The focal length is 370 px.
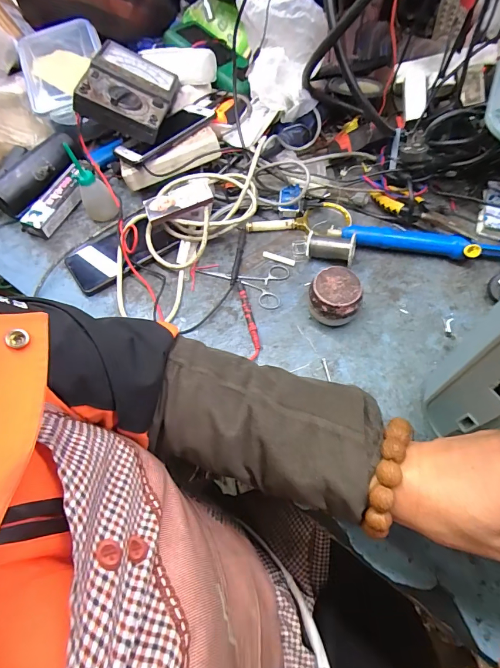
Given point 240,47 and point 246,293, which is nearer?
point 246,293

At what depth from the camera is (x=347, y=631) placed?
17.83 inches

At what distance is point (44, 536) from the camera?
0.198 meters

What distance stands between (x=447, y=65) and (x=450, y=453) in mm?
553

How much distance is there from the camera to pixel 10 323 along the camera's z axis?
203 mm

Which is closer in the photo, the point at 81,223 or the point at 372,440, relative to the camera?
the point at 372,440

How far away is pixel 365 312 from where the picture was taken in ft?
1.511

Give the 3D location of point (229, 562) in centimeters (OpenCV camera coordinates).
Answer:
(-1.8, 21.0, 34.7)

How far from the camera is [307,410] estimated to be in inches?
11.72

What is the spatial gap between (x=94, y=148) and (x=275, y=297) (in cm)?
45.2

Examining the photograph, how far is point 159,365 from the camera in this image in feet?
1.038

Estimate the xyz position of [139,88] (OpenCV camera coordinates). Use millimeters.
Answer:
(-158, -355, 523)

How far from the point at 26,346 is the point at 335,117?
0.620 metres

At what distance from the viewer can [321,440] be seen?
0.288 meters

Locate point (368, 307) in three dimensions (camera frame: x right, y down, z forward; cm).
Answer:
(15.4, -3.5, 46.4)

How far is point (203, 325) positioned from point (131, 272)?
0.133 m

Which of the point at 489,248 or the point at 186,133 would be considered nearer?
the point at 489,248

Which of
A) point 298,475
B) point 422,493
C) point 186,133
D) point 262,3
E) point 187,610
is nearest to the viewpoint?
point 187,610

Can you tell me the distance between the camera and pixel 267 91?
52.6 cm

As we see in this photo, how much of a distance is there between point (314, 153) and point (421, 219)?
216mm

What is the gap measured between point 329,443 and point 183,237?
1.174ft

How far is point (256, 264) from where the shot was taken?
1.679 feet

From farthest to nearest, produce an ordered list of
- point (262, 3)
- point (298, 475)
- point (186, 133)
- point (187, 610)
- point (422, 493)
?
point (186, 133) → point (262, 3) → point (298, 475) → point (422, 493) → point (187, 610)
